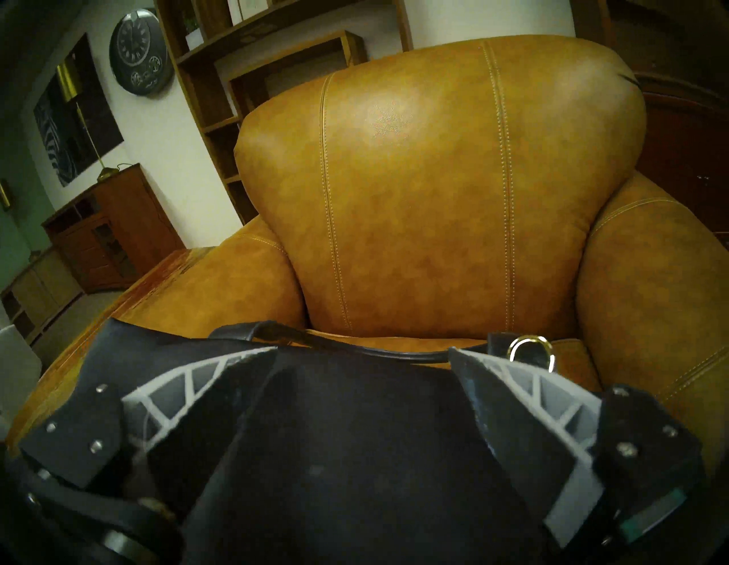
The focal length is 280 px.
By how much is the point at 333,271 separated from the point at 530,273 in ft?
1.057

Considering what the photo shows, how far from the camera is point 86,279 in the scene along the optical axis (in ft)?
7.896

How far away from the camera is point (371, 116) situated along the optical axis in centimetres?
42.9

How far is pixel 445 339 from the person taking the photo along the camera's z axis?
477 millimetres

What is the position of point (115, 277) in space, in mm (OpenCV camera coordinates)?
(-2197, 8, 2182)

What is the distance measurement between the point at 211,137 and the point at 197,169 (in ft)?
1.835

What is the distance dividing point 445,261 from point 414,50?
0.381 meters

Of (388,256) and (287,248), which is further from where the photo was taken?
(287,248)

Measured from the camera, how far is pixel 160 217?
6.971ft

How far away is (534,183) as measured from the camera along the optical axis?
0.366m

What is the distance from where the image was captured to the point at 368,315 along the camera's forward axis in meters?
0.503

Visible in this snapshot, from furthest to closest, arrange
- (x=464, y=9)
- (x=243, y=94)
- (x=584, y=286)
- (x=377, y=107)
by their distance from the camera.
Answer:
(x=243, y=94), (x=464, y=9), (x=377, y=107), (x=584, y=286)

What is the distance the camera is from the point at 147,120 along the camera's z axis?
167.2cm

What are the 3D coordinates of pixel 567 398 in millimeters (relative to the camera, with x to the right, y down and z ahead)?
(55, 32, 65)

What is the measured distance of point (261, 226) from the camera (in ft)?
2.096

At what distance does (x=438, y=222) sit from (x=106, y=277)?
3096 mm

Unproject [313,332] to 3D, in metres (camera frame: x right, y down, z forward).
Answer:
(-0.098, 0.116, 0.578)

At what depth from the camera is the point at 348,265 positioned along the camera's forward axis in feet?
1.593

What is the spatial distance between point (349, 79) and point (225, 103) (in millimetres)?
1423

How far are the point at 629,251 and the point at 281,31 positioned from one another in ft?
5.459

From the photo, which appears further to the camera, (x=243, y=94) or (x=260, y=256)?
(x=243, y=94)

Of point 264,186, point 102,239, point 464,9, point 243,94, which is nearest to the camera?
point 264,186

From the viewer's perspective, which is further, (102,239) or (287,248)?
(102,239)
